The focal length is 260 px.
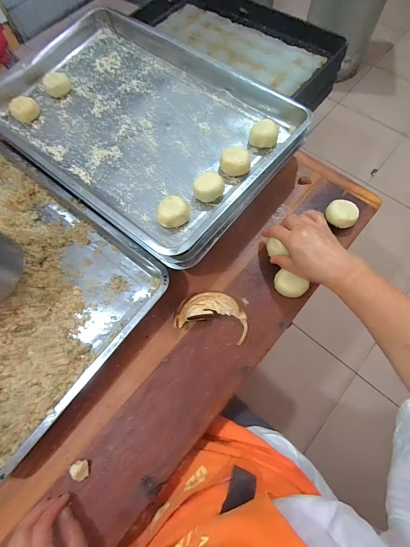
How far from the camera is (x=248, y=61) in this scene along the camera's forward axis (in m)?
0.757

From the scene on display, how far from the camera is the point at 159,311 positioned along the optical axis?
45.9cm

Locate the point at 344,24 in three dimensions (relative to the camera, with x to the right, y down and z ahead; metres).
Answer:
(0.677, -1.203, 1.282)

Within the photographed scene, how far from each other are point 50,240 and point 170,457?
16.77 inches

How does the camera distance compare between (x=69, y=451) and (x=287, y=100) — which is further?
(x=287, y=100)

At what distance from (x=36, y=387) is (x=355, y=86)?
1.986 m

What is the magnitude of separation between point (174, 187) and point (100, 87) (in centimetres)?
33.3

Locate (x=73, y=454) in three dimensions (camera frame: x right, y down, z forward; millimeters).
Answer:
(-195, 269, 393)

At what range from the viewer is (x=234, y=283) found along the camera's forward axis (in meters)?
0.477

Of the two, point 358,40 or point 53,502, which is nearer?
point 53,502

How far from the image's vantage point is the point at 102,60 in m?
0.620

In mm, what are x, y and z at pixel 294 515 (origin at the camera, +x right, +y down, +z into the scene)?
(77, 207, 227)

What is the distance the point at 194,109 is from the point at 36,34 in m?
2.164

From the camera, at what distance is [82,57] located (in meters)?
0.628

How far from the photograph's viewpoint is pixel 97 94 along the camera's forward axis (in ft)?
1.925

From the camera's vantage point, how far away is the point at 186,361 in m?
0.434

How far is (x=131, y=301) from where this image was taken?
0.464 m

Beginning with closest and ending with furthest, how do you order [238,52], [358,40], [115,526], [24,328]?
[115,526] → [24,328] → [238,52] → [358,40]

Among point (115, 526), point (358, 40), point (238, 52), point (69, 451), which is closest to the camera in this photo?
point (115, 526)

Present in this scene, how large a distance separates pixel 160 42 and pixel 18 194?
441 millimetres

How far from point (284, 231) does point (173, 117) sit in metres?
0.344

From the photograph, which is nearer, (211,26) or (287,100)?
(287,100)

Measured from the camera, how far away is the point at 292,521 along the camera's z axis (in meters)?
0.223
